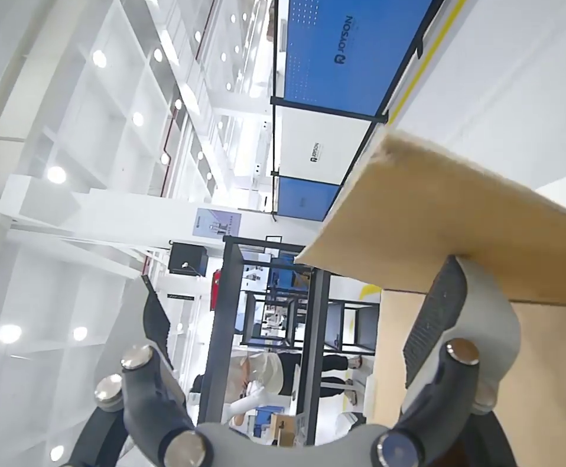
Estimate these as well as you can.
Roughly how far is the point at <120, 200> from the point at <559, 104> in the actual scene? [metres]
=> Measured in 3D, the distance from the point at <120, 200> to the point at <559, 104> is 4.21 m.
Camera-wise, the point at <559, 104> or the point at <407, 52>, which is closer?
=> Looking at the point at <559, 104> and the point at <407, 52>, the camera sits closer to the point at <559, 104>.
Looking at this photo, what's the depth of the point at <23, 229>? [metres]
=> From where the picture was taken, the point at <23, 229> is about 3.76 m away.
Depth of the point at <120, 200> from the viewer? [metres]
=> From the viewpoint of this photo, the point at <120, 200> is 3.80 m away.
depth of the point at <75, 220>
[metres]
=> The point at <75, 220> has a depth from the camera of 3.78 m.
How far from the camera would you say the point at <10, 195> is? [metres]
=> The distance between the lens and the point at <10, 195> is 3.15 m.
